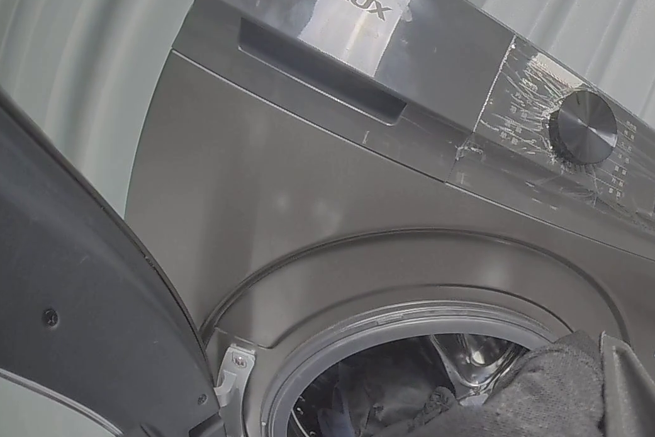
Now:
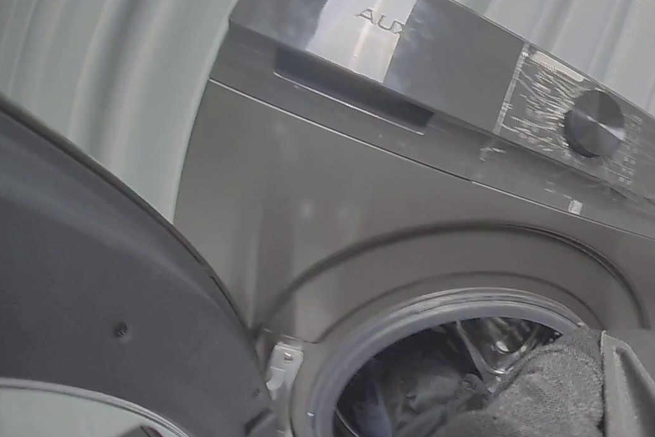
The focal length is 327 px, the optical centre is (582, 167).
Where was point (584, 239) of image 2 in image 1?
[567, 253]
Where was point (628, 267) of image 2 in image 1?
[613, 285]
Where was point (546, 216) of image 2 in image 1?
[527, 226]
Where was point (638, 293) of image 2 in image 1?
[623, 315]
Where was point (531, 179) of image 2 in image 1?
[512, 184]
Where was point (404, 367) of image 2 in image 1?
[372, 375]
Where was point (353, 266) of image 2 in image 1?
[310, 267]
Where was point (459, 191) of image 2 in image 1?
[431, 192]
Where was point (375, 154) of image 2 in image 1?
[340, 145]
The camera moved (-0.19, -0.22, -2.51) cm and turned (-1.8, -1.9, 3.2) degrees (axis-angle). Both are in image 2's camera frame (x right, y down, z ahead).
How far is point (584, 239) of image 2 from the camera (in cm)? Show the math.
In image 1: (567, 253)
Lens distortion: small
With the camera's turn undone = (567, 253) rotated by (1.8, 1.9, -3.2) degrees = (582, 242)
Disparity in y = 242 - 239 = 3 px, too small to triangulate
Depth by eye ≈ 30.7 cm
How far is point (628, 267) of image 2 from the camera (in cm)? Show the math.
In image 1: (613, 285)
Lens distortion: small
With the camera's turn undone = (613, 285) rotated by (1.8, 1.9, -3.2) degrees = (630, 272)
Disparity in y = 272 - 267 = 5 px, too small to triangulate
Depth by eye ≈ 34.1 cm
